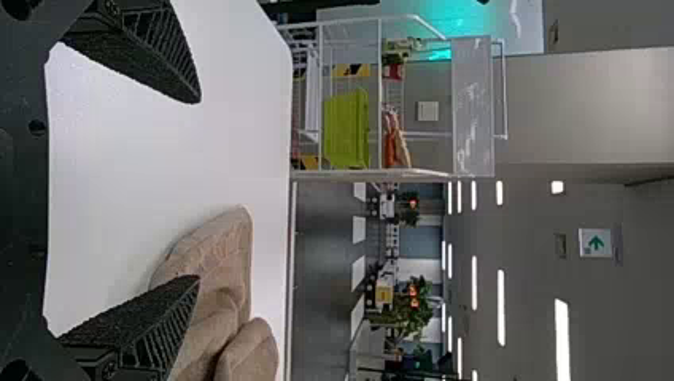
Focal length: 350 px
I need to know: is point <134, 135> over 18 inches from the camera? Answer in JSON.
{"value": false}
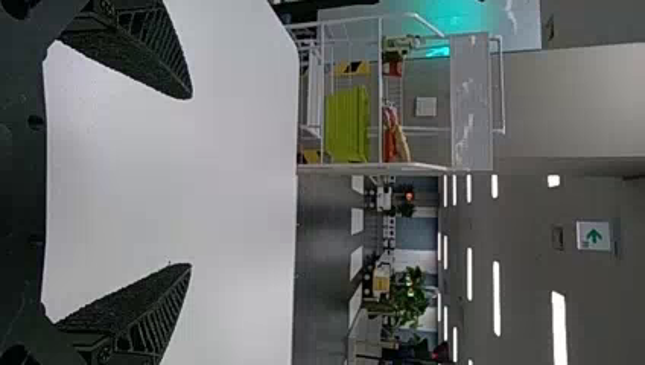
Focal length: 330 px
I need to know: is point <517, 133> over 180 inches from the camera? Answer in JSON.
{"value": false}
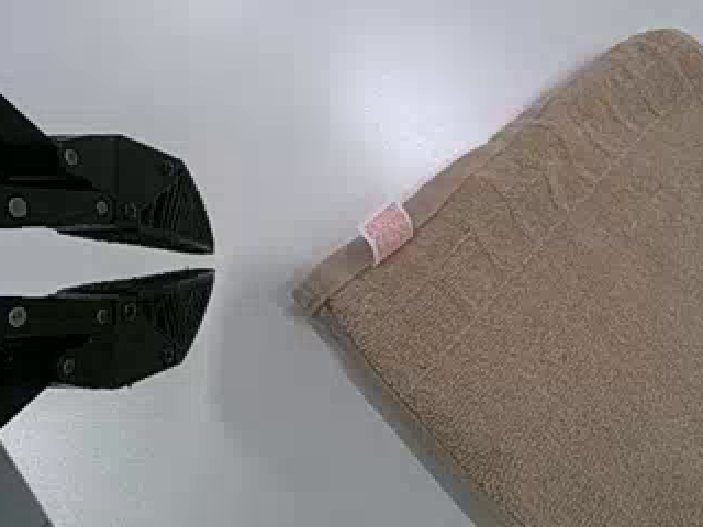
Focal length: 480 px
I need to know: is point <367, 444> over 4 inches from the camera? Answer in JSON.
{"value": true}
